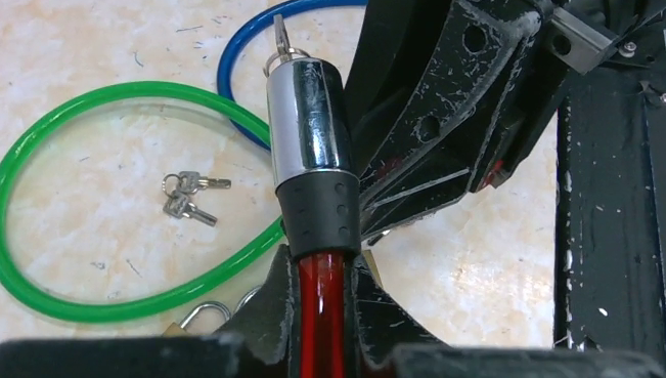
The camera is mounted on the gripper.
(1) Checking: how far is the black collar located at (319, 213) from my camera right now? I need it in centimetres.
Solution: about 11.7 cm
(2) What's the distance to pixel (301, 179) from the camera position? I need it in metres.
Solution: about 0.120 m
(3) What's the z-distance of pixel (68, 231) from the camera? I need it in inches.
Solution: about 12.4 in
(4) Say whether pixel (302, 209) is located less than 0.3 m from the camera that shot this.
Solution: yes
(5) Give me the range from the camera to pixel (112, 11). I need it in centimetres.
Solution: about 41.6 cm
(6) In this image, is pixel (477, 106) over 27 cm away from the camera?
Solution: no
